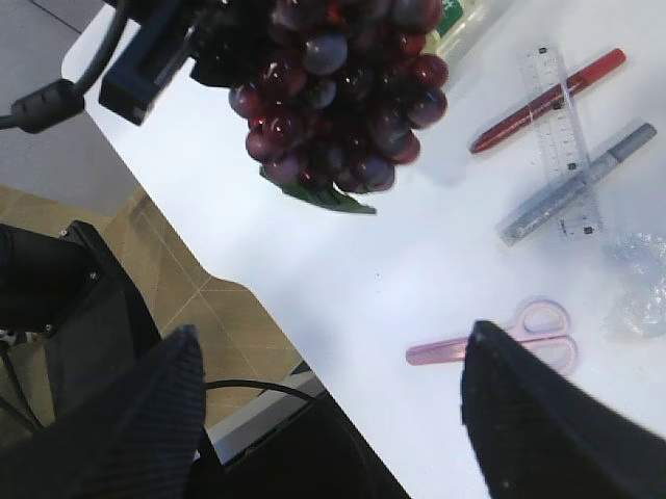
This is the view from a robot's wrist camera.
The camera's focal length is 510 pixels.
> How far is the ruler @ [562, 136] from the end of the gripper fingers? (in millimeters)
339 mm
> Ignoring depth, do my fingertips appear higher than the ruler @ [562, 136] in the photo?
no
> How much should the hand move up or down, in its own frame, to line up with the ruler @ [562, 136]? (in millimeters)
25 mm down
